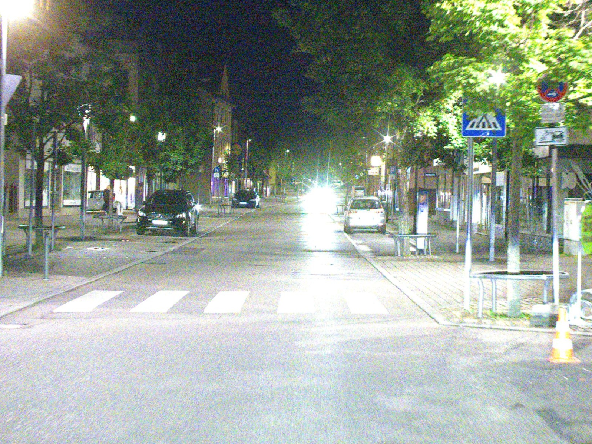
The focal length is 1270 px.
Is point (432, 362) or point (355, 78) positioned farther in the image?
point (355, 78)

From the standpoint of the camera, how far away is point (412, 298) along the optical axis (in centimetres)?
2023

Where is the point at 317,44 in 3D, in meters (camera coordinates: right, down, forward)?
(0.54, -4.49, 32.27)

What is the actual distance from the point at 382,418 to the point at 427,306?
9629 mm

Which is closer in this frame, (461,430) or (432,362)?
(461,430)

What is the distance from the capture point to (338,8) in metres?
32.3

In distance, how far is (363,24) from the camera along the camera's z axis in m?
31.7

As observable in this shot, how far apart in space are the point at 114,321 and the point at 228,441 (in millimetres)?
8193

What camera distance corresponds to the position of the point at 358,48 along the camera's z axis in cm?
3260

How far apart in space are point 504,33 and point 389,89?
52.5ft

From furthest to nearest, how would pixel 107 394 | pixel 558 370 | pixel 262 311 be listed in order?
pixel 262 311
pixel 558 370
pixel 107 394

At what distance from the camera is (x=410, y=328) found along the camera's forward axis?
15.5m

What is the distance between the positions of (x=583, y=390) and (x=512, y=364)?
1586mm

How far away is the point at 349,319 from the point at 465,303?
3.06m

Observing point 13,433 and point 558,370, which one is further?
point 558,370

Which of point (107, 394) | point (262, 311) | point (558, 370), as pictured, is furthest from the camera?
point (262, 311)

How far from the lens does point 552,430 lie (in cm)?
855

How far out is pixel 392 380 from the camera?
10937mm

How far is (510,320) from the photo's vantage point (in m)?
16.1

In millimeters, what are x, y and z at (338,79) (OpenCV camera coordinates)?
(1126, -3780, 33753)

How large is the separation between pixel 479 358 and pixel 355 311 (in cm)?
540

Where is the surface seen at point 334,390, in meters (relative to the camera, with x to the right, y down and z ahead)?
(0.31, 1.37, 10.35)

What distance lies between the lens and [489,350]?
1315 centimetres
